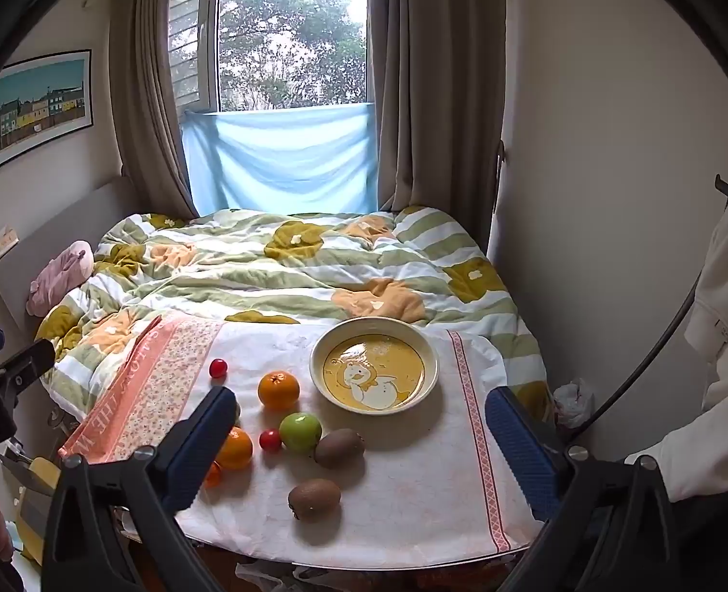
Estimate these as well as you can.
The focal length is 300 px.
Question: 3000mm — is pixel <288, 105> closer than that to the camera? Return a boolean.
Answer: True

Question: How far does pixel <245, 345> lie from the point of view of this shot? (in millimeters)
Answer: 507mm.

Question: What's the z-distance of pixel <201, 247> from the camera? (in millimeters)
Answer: 1143mm.

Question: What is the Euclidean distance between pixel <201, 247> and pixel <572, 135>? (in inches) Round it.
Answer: 60in.

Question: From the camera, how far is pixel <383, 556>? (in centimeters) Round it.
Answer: 23cm.

